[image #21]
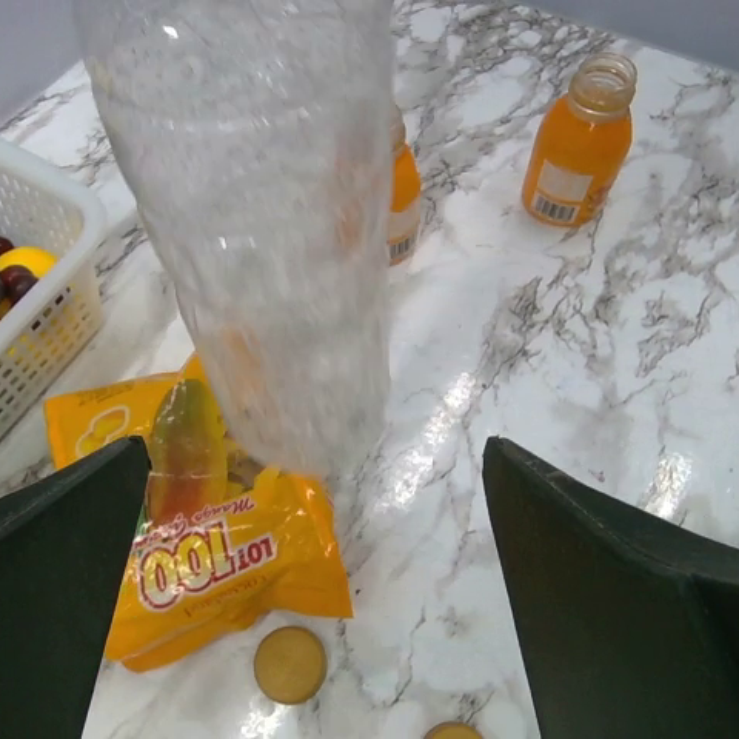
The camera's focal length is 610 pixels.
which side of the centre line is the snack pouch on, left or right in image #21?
left
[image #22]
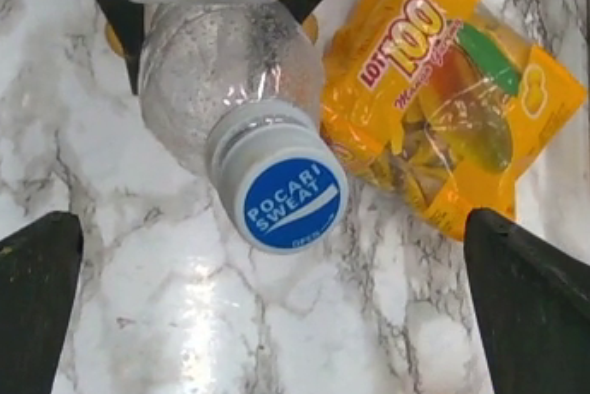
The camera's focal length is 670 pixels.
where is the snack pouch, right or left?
right
